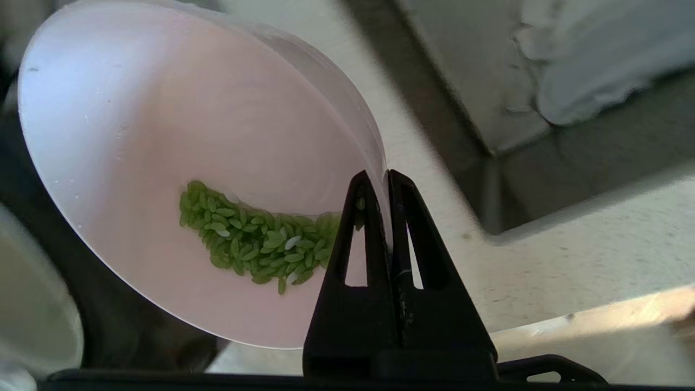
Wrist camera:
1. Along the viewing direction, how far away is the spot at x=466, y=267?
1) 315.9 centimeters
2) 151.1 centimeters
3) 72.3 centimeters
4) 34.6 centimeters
4
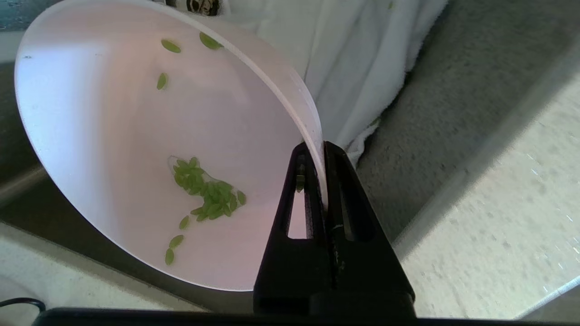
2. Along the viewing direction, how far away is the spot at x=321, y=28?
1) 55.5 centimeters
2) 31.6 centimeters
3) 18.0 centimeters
2
